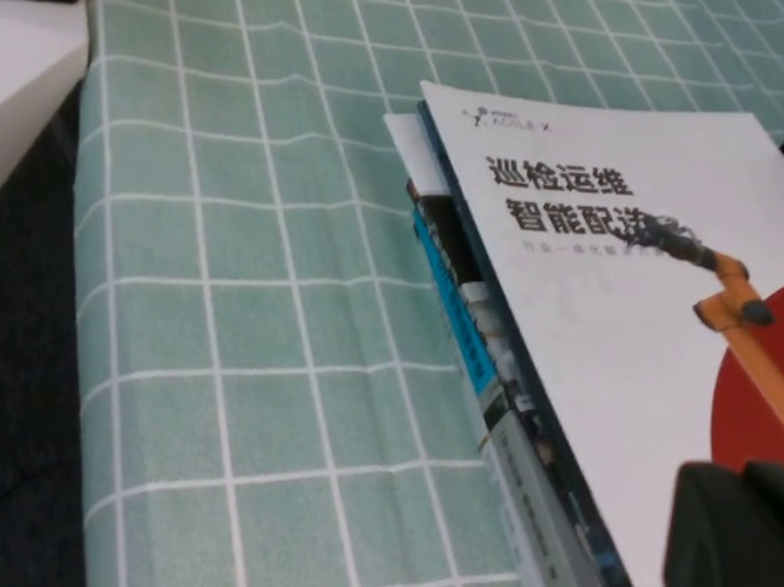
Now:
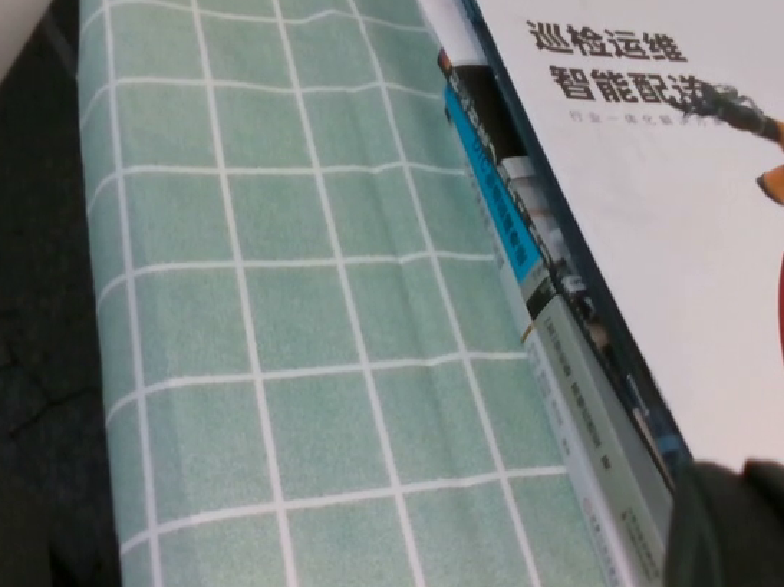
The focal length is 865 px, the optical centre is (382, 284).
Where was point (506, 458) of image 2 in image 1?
[461, 564]
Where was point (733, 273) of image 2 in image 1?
[669, 395]
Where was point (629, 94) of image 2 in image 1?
[578, 225]
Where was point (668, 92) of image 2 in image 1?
[613, 224]
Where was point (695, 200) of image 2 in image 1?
[637, 325]
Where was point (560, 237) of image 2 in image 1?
[512, 359]
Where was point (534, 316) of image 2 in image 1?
[490, 428]
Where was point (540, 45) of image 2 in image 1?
[498, 179]
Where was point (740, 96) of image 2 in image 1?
[680, 227]
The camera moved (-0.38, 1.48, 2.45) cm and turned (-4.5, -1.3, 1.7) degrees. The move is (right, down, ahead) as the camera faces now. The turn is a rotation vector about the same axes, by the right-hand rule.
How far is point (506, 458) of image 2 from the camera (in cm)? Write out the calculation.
Match in image 1: (461, 564)
Lens distortion: small
Corrected for the turn = (461, 564) rotated by (4.5, 1.3, -1.7) degrees = (486, 489)
Parallax in y = 489 - 458 = 31 px
Pixels from centre = 489 - 284 = 205 px
Depth = (focal length * move down - pixels from centre * move ahead) / parallax = (865 * 1.48 - 205 * 2.45) / 31 = (1280.2 - 502.25) / 31 = 777.95 / 31 = 25.1 cm
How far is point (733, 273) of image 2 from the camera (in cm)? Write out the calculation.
Match in image 1: (669, 395)
Lens distortion: small
Corrected for the turn = (669, 395) rotated by (4.5, 1.3, -1.7) degrees = (691, 318)
Parallax in y = 318 - 273 = 45 px
Pixels from centre = 318 - 284 = 34 px
Depth = (focal length * move down - pixels from centre * move ahead) / parallax = (865 * 1.48 - 34 * 2.45) / 45 = (1280.2 - 83.3) / 45 = 1196.9 / 45 = 26.6 cm
